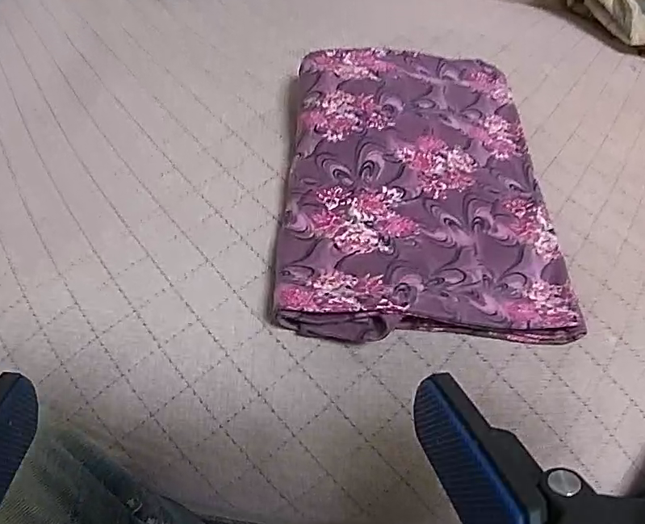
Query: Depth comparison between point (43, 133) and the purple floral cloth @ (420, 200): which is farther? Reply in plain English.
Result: I think point (43, 133).
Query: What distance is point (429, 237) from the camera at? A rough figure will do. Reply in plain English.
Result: Close to 365mm.
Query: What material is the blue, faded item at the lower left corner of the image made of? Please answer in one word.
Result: Denim
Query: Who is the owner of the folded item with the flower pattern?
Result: The owner cannot be determined from the photo.
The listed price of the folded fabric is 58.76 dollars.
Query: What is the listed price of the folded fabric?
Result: 58.76 dollars
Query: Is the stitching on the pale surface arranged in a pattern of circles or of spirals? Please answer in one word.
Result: Diamonds
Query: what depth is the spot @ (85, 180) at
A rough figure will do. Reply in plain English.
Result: About 422mm from the camera.
